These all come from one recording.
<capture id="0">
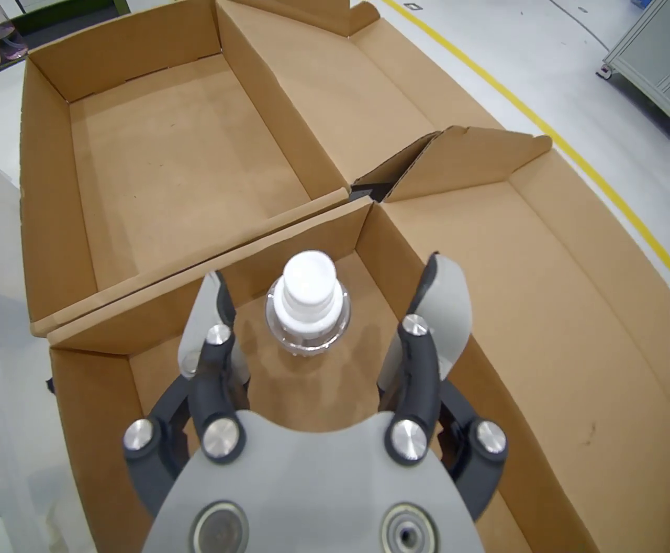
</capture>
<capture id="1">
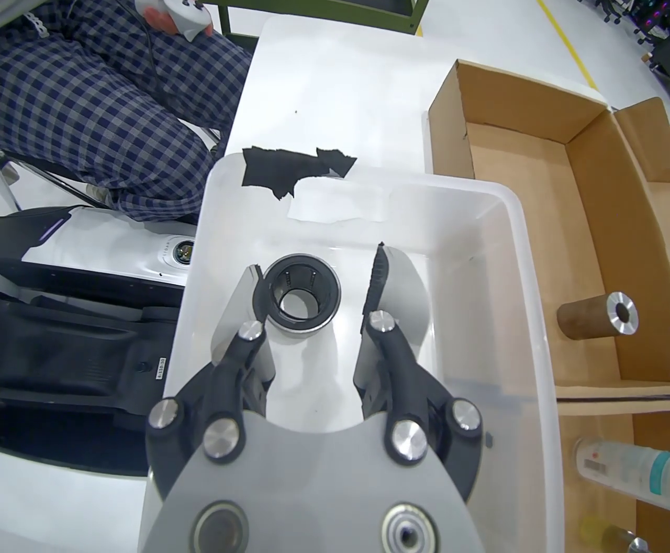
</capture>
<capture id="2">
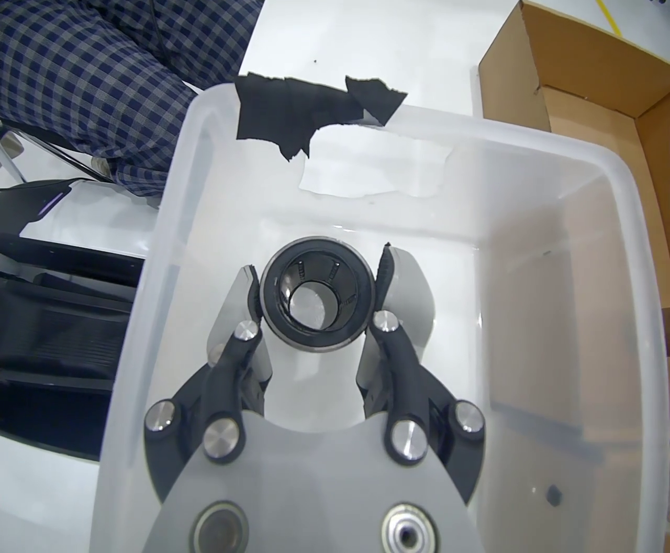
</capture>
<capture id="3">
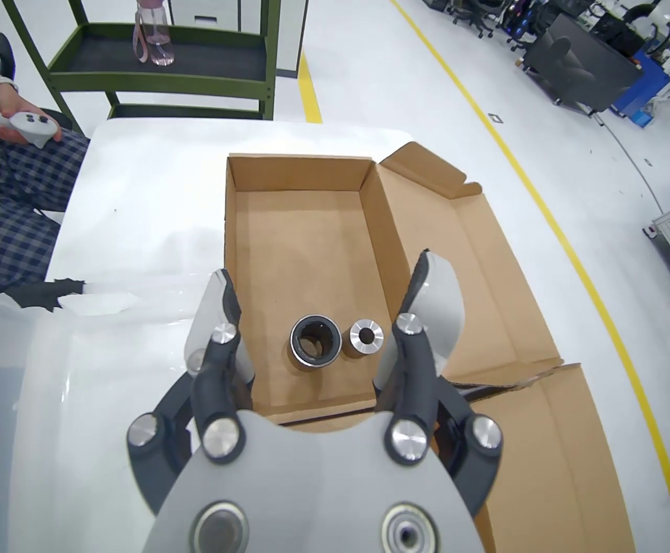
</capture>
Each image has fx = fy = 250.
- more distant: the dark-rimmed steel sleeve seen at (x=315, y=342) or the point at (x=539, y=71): the point at (x=539, y=71)
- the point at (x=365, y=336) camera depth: 28.5cm
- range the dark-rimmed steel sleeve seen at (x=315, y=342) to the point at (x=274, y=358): 5.3cm
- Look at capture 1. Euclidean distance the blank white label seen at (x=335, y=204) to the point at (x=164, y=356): 49.7cm
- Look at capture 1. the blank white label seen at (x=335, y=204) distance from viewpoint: 18.4cm
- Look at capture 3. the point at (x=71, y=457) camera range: 22.9cm
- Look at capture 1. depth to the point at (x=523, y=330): 13.8cm
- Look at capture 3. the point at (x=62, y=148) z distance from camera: 44.4cm
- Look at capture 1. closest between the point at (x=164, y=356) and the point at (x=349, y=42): the point at (x=349, y=42)
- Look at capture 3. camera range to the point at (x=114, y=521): 21.4cm
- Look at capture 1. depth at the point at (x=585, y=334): 21.4cm
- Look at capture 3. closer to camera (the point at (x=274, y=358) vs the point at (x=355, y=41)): the point at (x=274, y=358)
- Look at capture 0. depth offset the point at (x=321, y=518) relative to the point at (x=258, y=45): -18.7cm
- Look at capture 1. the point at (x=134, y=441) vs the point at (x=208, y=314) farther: the point at (x=134, y=441)
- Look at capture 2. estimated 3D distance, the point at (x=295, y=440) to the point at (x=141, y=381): 5.1cm
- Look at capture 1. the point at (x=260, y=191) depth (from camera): 17.4cm
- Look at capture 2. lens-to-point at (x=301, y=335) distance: 10.1cm
